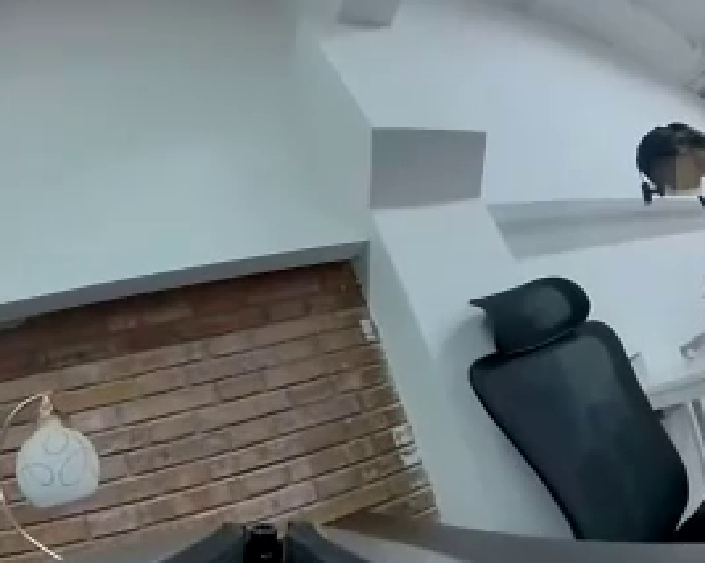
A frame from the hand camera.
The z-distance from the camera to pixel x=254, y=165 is 1110 mm.
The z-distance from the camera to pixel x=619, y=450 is 783 mm.
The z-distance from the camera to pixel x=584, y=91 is 2292 mm.
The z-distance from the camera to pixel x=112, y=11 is 1265 mm.
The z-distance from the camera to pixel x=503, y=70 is 1958 mm.
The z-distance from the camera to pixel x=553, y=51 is 2426 mm.
